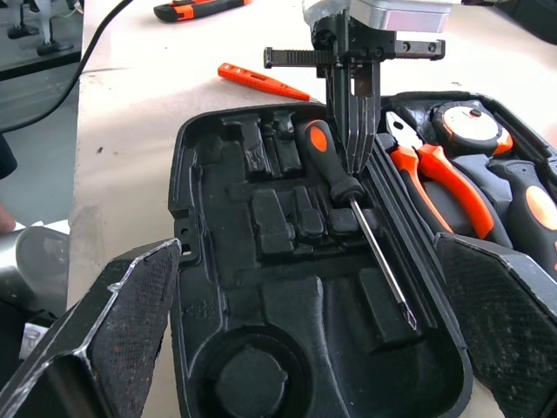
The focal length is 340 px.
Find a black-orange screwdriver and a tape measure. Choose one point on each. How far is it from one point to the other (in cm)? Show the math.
Black-orange screwdriver: at (314, 134), depth ≈ 26.4 cm
Tape measure: at (466, 128), depth ≈ 26.6 cm
Difference across the image ≈ 12.0 cm
Depth difference = 26.6 - 26.4 = 0.2 cm
Distance = √(difference across the image² + depth difference²) = √(12.0² + 0.2²) = 12.0 cm
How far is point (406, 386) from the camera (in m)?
0.17
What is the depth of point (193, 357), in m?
0.16
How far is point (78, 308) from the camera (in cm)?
6.1
